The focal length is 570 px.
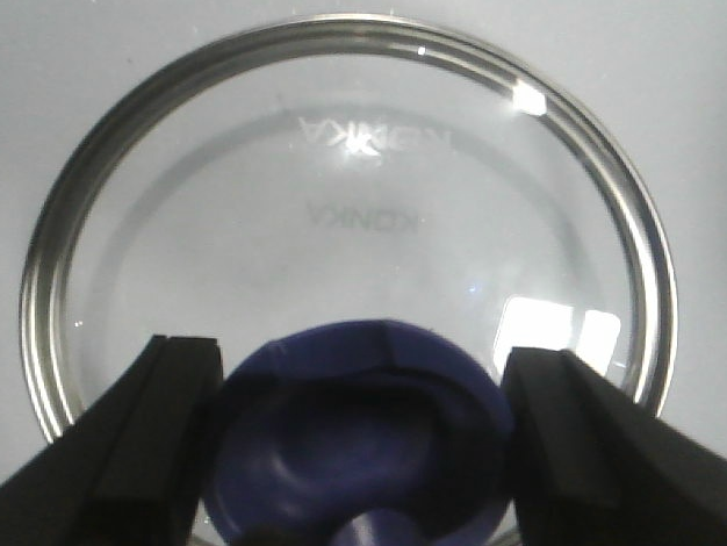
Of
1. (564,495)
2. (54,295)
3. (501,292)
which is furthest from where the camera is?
(501,292)

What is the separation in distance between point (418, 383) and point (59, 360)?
10.8 cm

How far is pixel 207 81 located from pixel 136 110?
20mm

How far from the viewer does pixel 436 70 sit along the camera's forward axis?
152 millimetres

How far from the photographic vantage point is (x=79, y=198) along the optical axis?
0.15 metres

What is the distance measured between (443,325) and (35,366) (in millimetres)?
113

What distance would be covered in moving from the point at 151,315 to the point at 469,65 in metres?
0.12

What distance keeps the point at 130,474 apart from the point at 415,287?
10.8 centimetres

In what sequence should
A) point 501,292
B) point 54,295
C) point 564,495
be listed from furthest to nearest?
point 501,292
point 54,295
point 564,495

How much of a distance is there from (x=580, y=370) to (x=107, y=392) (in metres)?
0.08

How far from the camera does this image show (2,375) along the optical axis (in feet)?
0.57

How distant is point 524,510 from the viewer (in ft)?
0.30

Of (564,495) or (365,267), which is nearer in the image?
(564,495)

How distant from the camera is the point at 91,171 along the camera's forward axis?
0.489 feet

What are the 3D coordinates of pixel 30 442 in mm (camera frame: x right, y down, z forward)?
(-104, 53, 182)

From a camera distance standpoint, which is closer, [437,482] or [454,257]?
[437,482]

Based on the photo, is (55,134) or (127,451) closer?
(127,451)

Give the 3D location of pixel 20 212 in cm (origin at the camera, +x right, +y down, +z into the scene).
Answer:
(-9.6, -1.7, 16.0)

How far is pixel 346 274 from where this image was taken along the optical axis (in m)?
0.17

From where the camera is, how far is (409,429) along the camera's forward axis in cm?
9.8

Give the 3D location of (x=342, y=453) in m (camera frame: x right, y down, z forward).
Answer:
(-0.004, 0.031, 0.098)

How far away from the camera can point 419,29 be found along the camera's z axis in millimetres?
145

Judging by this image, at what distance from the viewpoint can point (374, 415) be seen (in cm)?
9.8
